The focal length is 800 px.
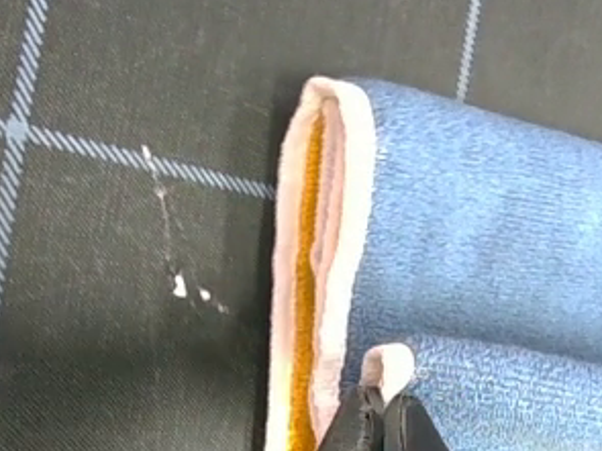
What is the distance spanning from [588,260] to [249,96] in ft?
0.315

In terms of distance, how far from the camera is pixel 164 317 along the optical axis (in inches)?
6.38

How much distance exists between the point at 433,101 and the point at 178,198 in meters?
0.059

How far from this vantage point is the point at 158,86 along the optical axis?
0.527ft

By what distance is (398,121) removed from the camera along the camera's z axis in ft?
0.552

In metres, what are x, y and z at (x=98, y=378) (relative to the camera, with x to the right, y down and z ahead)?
(-0.038, 0.029, 0.154)

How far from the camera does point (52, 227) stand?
5.87 inches

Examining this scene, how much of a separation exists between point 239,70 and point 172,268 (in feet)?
0.141

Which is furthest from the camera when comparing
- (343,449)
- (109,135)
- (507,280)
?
(507,280)

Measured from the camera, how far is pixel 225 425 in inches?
6.71

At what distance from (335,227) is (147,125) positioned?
40 millimetres

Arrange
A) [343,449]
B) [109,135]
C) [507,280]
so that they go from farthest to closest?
[507,280] > [109,135] > [343,449]

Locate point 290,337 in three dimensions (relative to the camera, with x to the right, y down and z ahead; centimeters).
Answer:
(-0.2, 2.4, 17.2)

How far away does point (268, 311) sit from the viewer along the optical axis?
0.578 feet

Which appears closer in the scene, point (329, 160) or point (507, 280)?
point (329, 160)

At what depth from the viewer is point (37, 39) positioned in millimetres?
147

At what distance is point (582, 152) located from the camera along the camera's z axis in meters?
0.201

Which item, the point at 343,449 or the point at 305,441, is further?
the point at 305,441

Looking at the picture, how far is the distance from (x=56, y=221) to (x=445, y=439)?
84 millimetres

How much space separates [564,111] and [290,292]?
0.112 m

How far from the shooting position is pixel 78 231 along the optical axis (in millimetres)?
152

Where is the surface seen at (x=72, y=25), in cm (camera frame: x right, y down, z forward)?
(-4.0, -3.5, 15.1)
